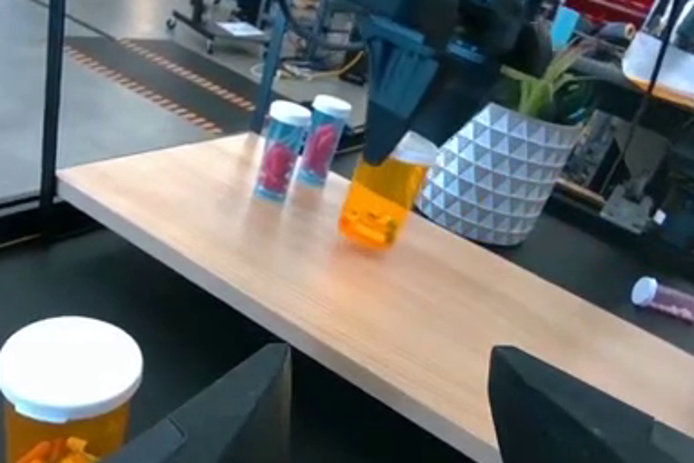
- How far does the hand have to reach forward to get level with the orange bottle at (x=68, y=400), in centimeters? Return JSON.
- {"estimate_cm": 5.8}
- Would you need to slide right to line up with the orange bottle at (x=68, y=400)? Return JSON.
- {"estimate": false}
